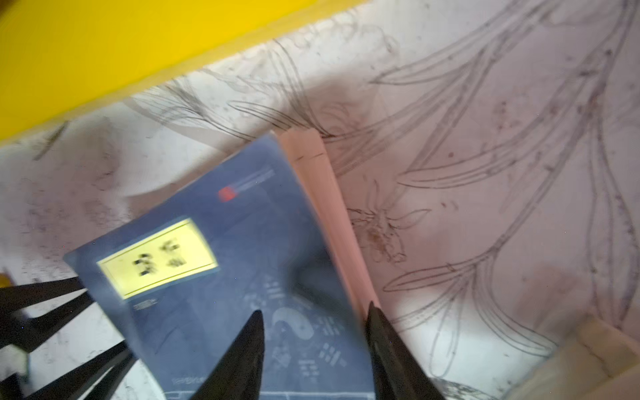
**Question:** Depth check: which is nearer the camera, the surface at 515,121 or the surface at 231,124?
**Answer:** The surface at 515,121

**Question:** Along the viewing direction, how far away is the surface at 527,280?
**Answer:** 9.3 cm

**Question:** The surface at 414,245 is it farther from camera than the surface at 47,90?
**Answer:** No

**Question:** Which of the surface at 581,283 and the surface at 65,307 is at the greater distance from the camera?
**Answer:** The surface at 65,307

